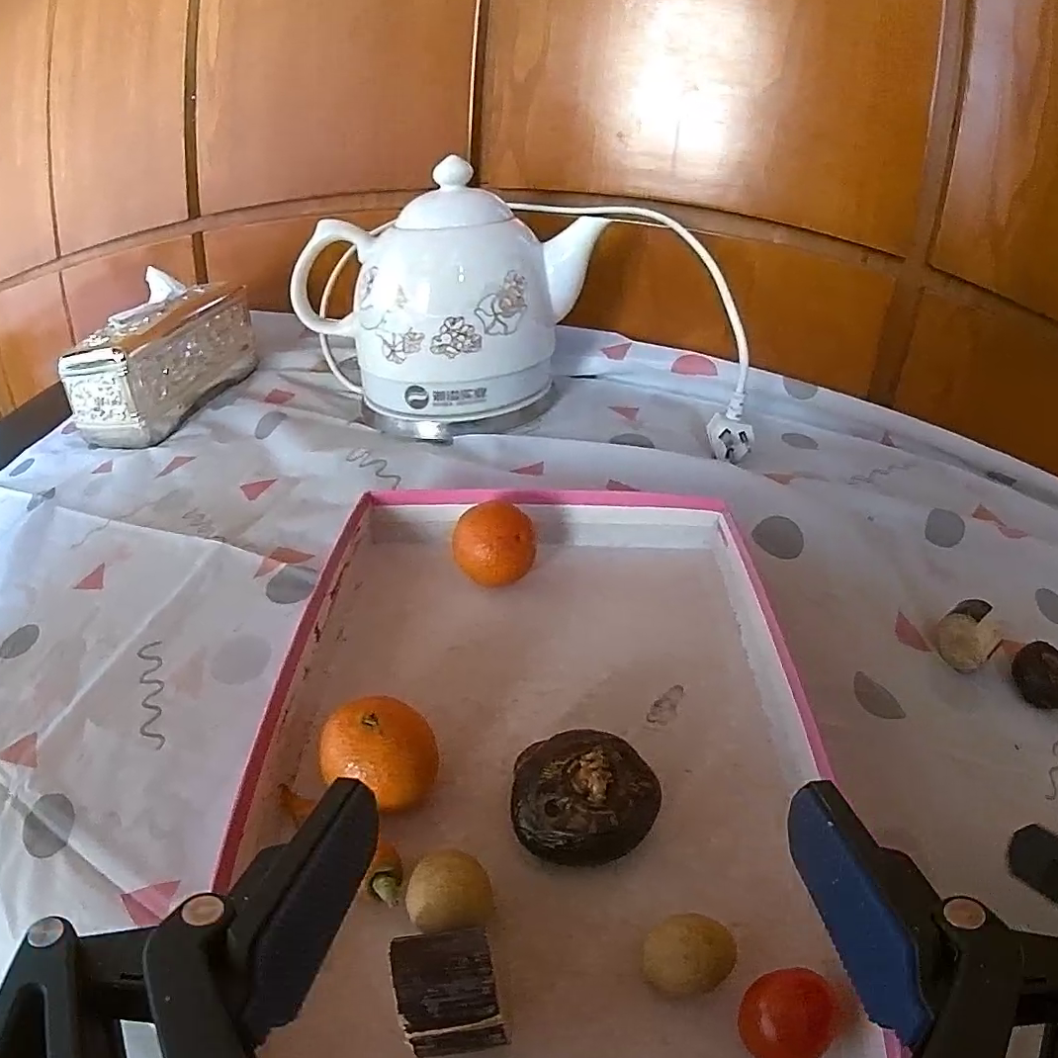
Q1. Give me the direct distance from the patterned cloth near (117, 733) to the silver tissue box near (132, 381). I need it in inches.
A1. 12.7 inches

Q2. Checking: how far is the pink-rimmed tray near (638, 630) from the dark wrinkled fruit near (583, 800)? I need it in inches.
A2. 4.2 inches

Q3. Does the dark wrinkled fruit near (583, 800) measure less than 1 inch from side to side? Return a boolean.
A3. false

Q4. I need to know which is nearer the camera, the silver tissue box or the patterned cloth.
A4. the patterned cloth

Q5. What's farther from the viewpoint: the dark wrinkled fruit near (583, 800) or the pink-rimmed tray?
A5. the pink-rimmed tray

